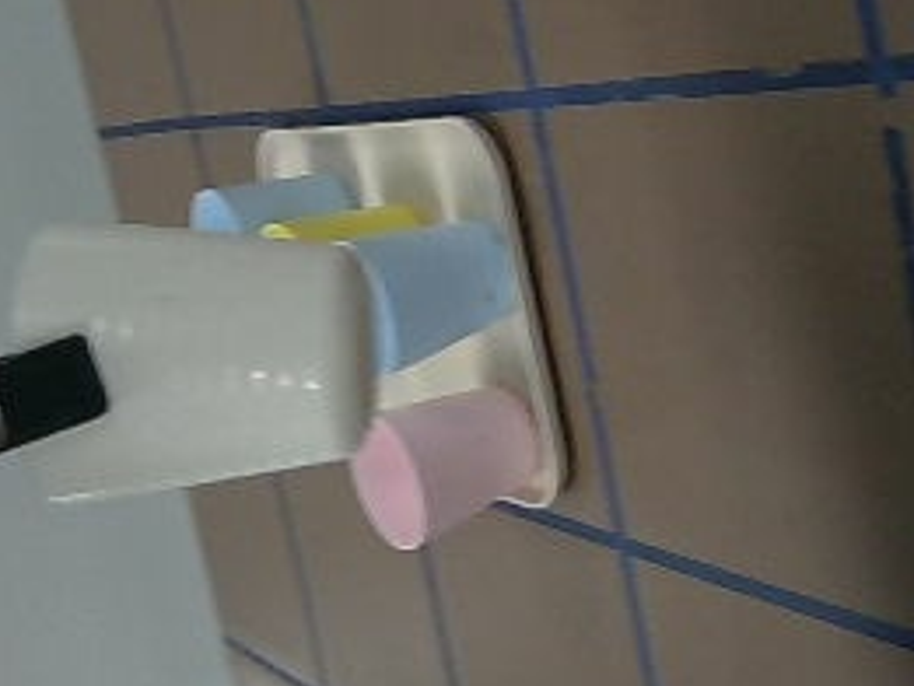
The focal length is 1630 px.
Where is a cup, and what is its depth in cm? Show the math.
Position in the image: (435, 463)
Opposite edges: (363, 502), (524, 409)
Size in pixels = sqrt((524 - 363)**2 + (502 - 409)**2) = 186 px
True size ~ 10.3 cm
Distance = focal length * true size / size in pixels = 1630 * 10.3 / 186 = 90.3 cm
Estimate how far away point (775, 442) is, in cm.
71.5
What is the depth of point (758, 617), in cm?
76.1
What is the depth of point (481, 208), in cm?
86.7
